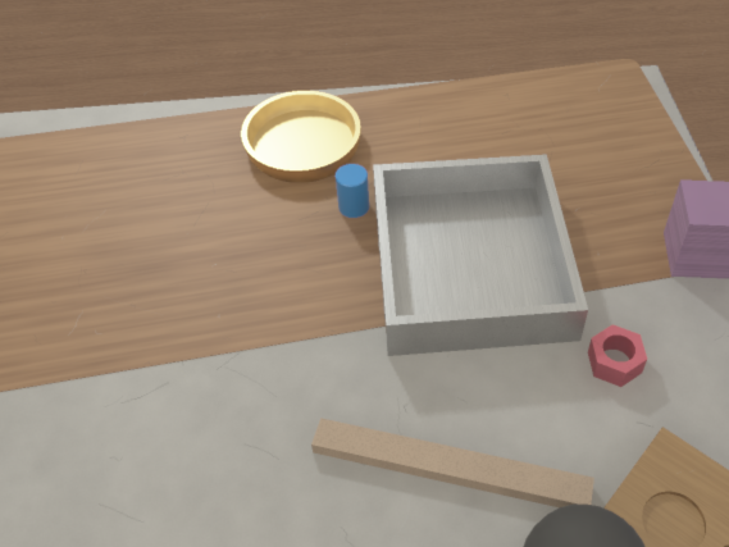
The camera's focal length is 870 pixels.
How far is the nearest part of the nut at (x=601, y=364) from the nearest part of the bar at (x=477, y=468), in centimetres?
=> 7.1 cm
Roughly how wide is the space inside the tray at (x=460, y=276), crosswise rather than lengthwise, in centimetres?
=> 11.5 cm
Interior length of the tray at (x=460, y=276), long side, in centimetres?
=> 12.9 cm
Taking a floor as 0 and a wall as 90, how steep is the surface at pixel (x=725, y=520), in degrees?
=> 0 degrees
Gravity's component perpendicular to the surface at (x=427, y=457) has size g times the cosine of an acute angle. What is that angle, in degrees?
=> 0 degrees
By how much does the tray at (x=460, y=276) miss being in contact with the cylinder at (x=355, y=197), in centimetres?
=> 0.5 cm
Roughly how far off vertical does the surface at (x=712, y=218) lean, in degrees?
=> 89 degrees
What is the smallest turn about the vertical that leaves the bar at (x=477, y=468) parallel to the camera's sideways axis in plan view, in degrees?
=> 16 degrees
